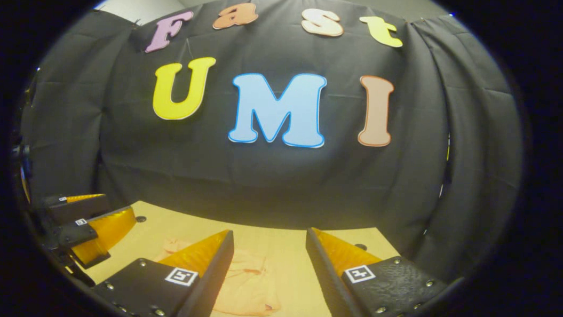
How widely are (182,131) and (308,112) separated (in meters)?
0.475

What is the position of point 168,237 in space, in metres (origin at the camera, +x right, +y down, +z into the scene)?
(-0.364, 0.297, 0.412)

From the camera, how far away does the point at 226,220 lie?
23.92 inches

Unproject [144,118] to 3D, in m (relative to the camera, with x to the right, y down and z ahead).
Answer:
(-0.597, -0.202, 0.552)

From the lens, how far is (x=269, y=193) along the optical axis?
1.947 ft

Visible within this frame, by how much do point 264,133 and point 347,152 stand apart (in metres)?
0.297

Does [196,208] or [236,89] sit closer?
[236,89]

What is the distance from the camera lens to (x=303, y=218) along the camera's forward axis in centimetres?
60.2

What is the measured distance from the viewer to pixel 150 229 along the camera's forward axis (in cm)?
41.6

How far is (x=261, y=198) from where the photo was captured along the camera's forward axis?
0.596m

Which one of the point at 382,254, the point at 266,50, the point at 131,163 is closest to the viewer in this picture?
the point at 382,254

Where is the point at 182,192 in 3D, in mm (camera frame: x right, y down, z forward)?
(-405, 160, 602)

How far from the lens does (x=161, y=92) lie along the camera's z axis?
1.727 feet

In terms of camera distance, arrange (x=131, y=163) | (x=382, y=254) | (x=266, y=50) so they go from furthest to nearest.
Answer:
(x=131, y=163)
(x=266, y=50)
(x=382, y=254)

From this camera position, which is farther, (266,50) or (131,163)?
(131,163)

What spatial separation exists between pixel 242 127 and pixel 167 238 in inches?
20.05

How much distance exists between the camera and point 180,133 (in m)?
0.573

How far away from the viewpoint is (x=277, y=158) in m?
0.580

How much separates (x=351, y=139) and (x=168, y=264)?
60.0cm

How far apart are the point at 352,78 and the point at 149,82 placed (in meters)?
0.856

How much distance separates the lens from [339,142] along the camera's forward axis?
1.843ft

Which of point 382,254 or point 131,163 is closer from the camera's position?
point 382,254

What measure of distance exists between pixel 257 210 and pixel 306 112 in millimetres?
431
